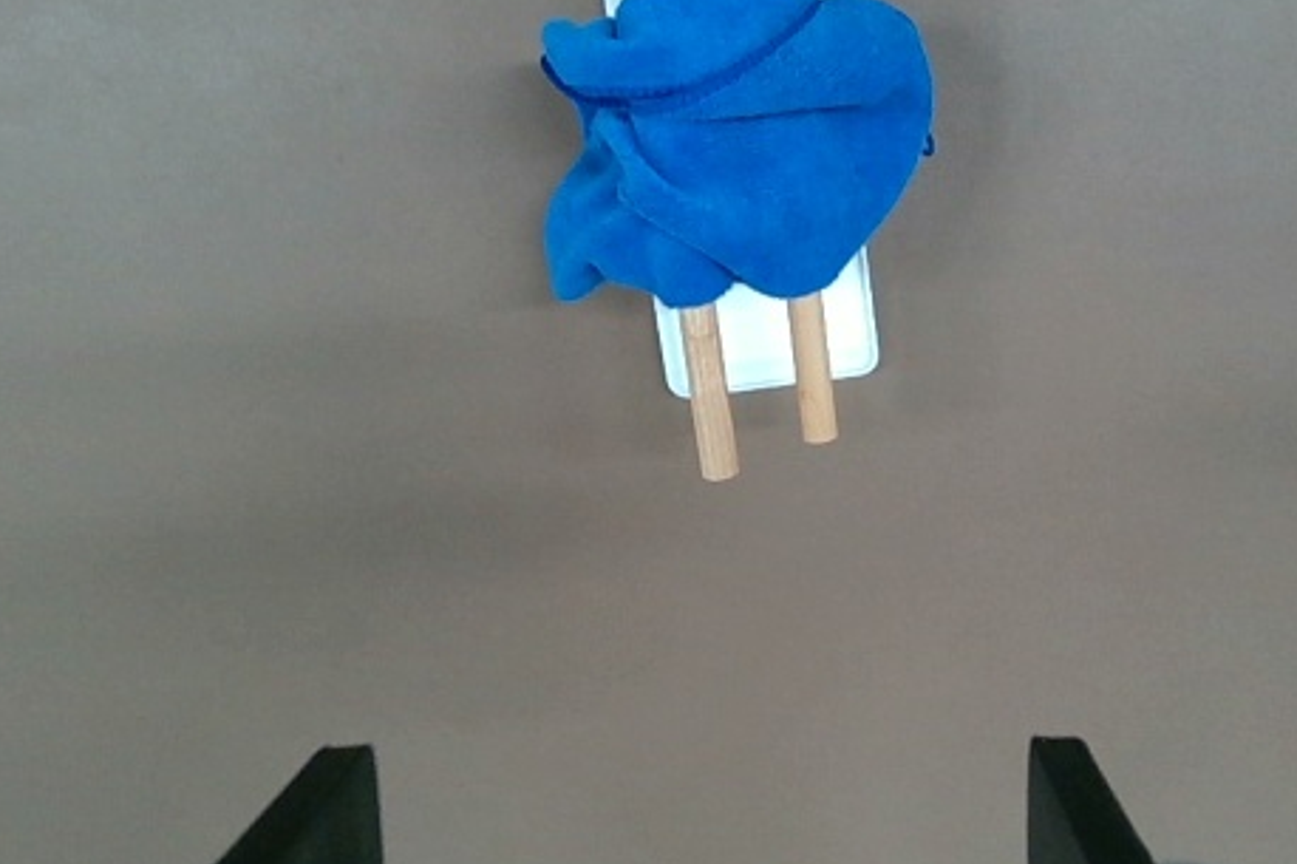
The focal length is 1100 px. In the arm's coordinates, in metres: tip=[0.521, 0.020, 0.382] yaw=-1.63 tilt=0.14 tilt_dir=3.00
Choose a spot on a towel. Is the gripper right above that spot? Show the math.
Towel: pixel (754, 109)
Where the gripper would land: (765, 302)
Offset right in the picture ≈ 0.000 m
Offset up in the picture ≈ 0.092 m
Picture right, in the arm's axes = (cos(yaw), sin(yaw)) = (cos(-1.63), sin(-1.63)) = (-0.059, -0.998)
Picture up, in the arm's axes = (-sin(yaw), cos(yaw)) = (0.998, -0.059)
Move = offset right × picture right + offset up × picture up = 0.000 × (-0.059, -0.998) + 0.092 × (0.998, -0.059) = (0.092, -0.005) m
Goal = tip + move = (0.521, 0.020) + (0.092, -0.005) = (0.613, 0.015) m
Length of the move = √(0.092² + (-0.005)²) = 0.092 m
Lined up (within 0.02 m)? 0.092 ≥ 0.02, so no
